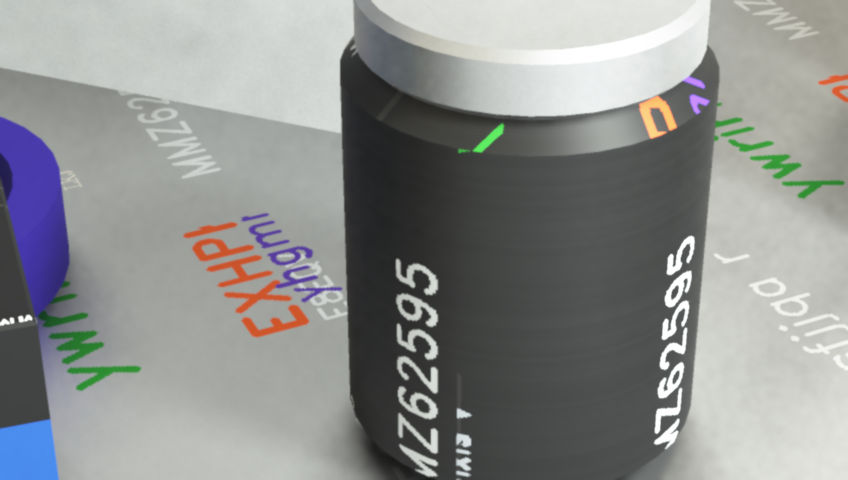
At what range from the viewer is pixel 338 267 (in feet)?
1.614

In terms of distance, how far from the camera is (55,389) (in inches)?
17.59

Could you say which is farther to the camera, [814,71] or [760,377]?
[814,71]

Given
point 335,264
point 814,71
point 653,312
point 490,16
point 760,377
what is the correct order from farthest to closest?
point 814,71
point 335,264
point 760,377
point 653,312
point 490,16

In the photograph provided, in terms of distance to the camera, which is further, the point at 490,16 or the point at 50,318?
the point at 50,318

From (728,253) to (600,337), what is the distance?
12.2 cm

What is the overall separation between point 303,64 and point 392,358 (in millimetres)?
168

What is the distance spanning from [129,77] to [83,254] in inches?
3.68

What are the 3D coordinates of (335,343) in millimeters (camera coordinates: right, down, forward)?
(-22, 26, 462)

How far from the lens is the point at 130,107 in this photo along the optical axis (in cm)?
56.9

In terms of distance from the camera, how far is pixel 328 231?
507 mm

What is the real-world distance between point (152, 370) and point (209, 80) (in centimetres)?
13.6

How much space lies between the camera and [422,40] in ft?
1.179

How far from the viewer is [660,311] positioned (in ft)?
1.284

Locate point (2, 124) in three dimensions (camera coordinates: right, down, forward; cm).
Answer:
(-11.5, -3.1, 50.9)

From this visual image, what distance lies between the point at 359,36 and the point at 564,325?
0.072 metres

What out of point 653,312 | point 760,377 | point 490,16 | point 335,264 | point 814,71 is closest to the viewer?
point 490,16

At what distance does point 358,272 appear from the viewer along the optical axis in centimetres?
40.1

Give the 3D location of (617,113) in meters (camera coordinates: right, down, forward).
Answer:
(0.038, -0.025, 0.364)

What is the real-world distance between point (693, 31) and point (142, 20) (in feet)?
0.784

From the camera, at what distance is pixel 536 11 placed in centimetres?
36.8

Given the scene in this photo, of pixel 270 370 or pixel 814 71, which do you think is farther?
pixel 814 71

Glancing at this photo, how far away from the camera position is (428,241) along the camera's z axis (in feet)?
1.236
